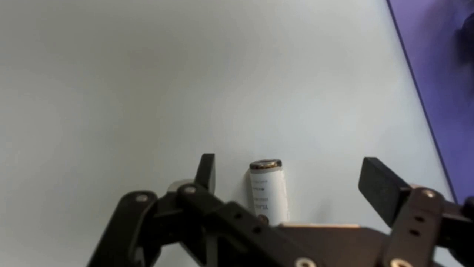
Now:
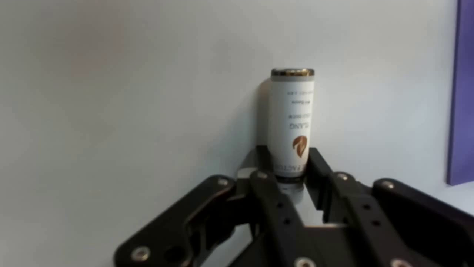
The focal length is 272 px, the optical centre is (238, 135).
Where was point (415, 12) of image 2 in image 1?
[381, 93]
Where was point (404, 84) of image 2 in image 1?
[391, 147]
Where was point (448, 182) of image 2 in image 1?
hidden
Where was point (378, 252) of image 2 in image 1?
on the gripper
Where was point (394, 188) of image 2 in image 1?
on the gripper
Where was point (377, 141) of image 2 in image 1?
hidden
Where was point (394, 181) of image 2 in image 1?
on the gripper
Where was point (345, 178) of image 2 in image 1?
on the gripper
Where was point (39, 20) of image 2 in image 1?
[110, 159]
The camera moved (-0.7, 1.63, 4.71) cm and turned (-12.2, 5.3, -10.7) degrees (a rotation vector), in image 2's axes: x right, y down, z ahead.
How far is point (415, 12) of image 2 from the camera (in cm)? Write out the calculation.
Same point in image 1: (381, 93)
Lens distortion: small
With the camera's turn undone = (381, 93) rotated by (12.2, -5.3, 10.7) degrees = (367, 60)
Shift in x = 367 - 415 = -48 px
Pixels from centre = 367 - 238 = 129 px
Depth = (focal length * move right - pixels from centre * move ahead) / shift = (272 * (-0.7) - 129 * 4.71) / (-48) = (-190.4 - 607.59) / (-48) = -797.99 / (-48) = 16.6 cm
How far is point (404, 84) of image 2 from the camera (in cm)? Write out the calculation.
Same point in image 1: (391, 147)
Lens distortion: small
With the camera's turn undone = (391, 147) rotated by (12.2, -5.3, 10.7) degrees = (361, 115)
Shift in x = 361 - 404 = -43 px
Pixels from centre = 361 - 238 = 123 px
Depth = (focal length * move right - pixels from centre * move ahead) / shift = (272 * (-0.7) - 123 * 4.71) / (-43) = (-190.4 - 579.33) / (-43) = -769.73 / (-43) = 17.9 cm
